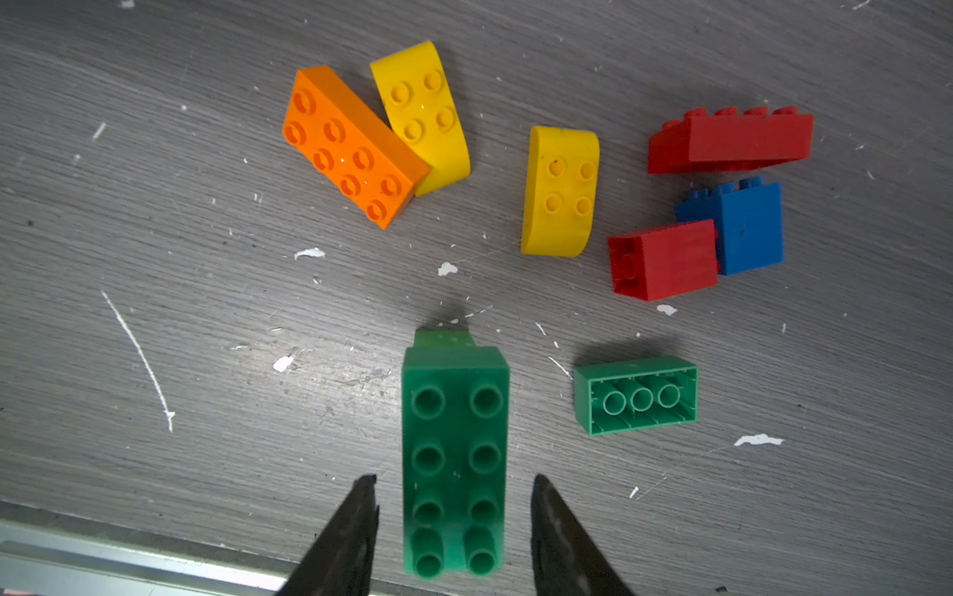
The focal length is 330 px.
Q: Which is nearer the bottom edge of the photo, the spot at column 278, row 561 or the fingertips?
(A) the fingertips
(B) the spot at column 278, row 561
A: B
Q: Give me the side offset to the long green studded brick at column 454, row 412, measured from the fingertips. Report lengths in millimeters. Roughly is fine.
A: Left: 2 millimeters
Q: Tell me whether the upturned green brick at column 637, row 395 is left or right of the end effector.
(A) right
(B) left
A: A
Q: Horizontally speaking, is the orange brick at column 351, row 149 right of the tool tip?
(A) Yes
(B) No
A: B
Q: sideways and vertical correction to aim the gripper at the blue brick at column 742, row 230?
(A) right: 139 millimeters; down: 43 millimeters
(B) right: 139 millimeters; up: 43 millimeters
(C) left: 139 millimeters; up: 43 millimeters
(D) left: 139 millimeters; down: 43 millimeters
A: B
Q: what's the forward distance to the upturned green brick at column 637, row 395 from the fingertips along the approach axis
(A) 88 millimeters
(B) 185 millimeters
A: A
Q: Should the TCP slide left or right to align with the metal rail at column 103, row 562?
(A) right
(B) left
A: B
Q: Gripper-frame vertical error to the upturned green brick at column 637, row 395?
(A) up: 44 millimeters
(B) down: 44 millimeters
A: B
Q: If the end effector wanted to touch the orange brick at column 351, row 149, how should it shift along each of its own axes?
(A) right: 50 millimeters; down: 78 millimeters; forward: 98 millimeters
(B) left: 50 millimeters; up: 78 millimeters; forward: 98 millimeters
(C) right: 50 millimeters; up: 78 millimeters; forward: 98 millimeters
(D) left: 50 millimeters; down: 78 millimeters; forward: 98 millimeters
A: B
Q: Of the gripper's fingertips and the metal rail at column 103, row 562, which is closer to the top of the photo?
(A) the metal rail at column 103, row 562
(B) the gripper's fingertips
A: B
